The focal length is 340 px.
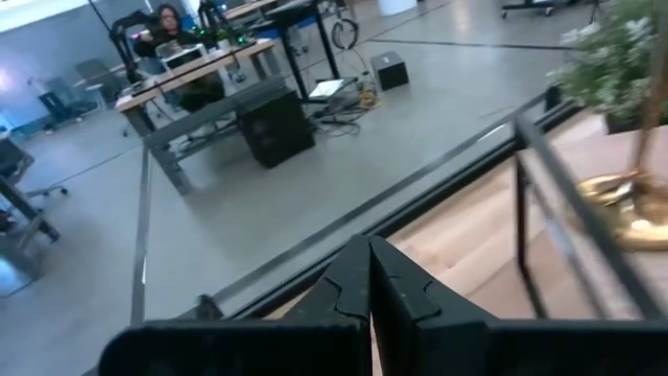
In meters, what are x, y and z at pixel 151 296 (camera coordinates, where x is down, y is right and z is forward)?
(0.558, -0.987, 1.790)

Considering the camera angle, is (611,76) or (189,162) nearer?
(611,76)

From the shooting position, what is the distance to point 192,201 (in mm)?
2528

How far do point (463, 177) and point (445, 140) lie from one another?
1.87 metres

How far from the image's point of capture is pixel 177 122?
2.39 metres

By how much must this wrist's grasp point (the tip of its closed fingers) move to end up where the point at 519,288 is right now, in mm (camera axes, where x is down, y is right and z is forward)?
(79, 173, 228)

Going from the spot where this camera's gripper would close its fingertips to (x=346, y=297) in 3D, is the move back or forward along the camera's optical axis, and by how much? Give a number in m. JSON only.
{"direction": "back", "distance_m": 0.044}

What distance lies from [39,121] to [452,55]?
4557 millimetres

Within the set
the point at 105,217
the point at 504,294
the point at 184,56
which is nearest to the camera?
the point at 504,294

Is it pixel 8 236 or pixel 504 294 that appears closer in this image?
pixel 504 294

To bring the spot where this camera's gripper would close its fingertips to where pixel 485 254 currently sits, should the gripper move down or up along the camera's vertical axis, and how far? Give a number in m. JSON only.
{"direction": "down", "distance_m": 0.053}

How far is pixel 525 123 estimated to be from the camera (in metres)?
0.27

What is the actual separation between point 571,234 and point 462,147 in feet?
6.73

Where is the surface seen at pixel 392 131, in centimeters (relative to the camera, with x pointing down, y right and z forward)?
(-45.4, 42.2, 254.6)

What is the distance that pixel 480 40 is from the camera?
3.51 metres

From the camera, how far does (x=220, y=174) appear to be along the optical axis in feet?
8.99

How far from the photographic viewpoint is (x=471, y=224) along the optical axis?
43.0 cm

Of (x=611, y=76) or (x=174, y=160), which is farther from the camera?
(x=174, y=160)

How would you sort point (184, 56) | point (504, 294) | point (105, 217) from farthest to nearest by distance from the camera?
point (105, 217) > point (184, 56) > point (504, 294)

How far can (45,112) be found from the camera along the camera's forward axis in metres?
3.73

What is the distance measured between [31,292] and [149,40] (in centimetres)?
174.7

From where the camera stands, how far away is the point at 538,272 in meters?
0.35

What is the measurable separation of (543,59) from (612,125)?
294.8cm

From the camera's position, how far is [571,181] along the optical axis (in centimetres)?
19.5

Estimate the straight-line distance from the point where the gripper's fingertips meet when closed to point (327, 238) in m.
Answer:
1.70

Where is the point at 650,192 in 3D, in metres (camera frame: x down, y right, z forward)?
(0.001, 0.189, 0.201)

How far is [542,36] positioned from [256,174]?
289.3 cm
